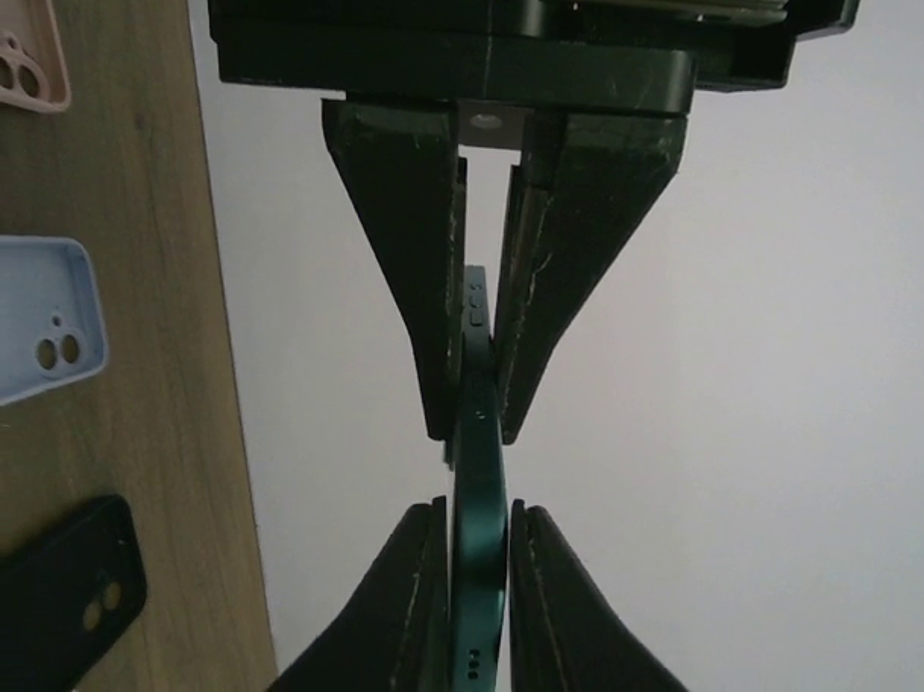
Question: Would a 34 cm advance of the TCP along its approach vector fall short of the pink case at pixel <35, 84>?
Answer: no

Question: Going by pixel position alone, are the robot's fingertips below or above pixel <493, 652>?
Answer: The robot's fingertips appear above pixel <493, 652> in the shot.

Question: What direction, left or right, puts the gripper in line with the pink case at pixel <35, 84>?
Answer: My answer: left.

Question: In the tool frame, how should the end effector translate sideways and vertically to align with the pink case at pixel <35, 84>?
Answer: It's 24.7 cm left and 5.7 cm up in the gripper's frame.

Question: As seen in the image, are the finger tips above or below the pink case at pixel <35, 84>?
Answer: The finger tips appear below the pink case at pixel <35, 84> in the image.

